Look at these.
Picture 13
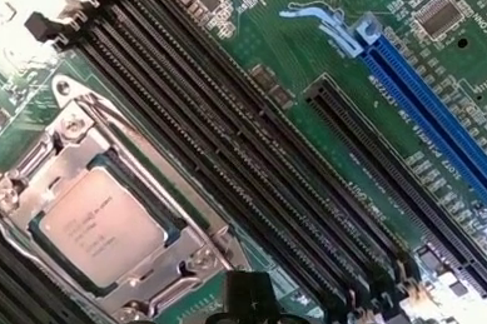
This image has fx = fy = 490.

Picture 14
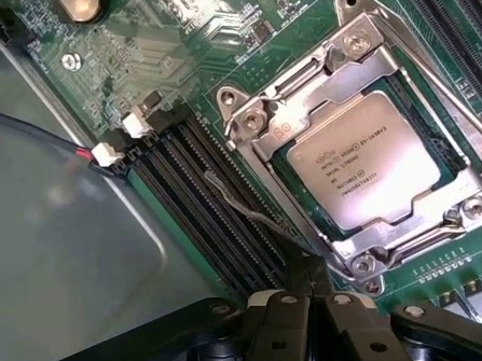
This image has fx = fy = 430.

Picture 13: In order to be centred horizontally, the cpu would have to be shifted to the right.
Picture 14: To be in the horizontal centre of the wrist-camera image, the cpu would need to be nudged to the left.
